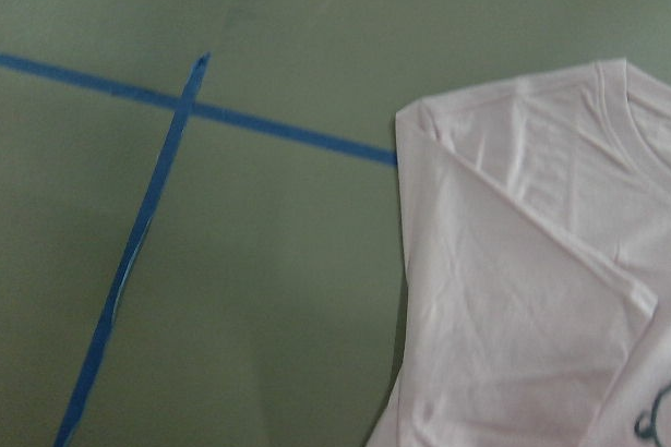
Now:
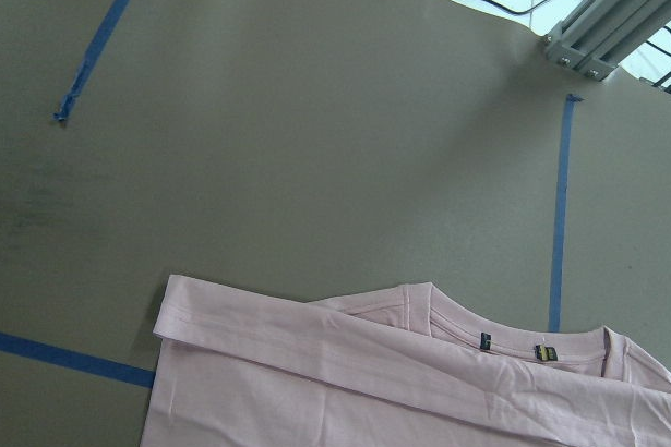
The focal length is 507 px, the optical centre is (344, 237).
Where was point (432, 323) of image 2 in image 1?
[630, 100]
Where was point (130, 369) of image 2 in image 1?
[338, 138]
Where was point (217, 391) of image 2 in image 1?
[419, 158]
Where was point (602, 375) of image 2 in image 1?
out of view
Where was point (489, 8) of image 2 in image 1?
out of view
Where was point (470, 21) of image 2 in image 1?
out of view
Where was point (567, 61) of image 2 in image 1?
out of view
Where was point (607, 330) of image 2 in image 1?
out of view
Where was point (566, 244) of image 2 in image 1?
out of view
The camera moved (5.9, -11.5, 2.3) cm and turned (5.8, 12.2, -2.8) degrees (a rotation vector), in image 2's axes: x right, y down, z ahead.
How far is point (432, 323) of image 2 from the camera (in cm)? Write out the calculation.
Same point in image 1: (630, 100)
Lens distortion: small
Without the rotation = (630, 100) rotated by (-5.8, -12.2, 2.8) degrees = (502, 173)
Parallax in y = 173 - 323 = -150 px
Pixels from centre = 173 - 237 = -64 px
Depth = (focal length * move down - pixels from centre * move ahead) / parallax = (507 * (-11.5) - (-64) * 2.3) / (-150) = (-5830.5 - (-147.2)) / (-150) = -5683.3 / (-150) = 37.9 cm
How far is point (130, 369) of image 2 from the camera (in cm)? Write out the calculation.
Same point in image 1: (338, 138)
Lens distortion: small
Without the rotation = (338, 138) rotated by (-5.8, -12.2, 2.8) degrees = (233, 186)
Parallax in y = 186 - 369 = -183 px
Pixels from centre = 186 - 237 = -51 px
Depth = (focal length * move down - pixels from centre * move ahead) / parallax = (507 * (-11.5) - (-51) * 2.3) / (-183) = (-5830.5 - (-117.3)) / (-183) = -5713.2 / (-183) = 31.2 cm
